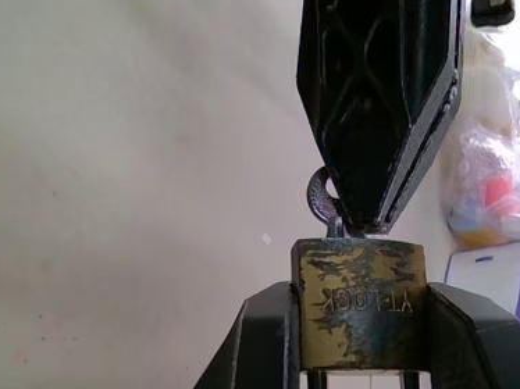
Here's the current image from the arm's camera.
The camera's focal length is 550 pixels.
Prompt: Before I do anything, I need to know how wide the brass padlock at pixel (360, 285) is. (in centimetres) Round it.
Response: Best guess: 2 cm.

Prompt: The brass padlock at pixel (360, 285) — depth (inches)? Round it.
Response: Around 4 in.

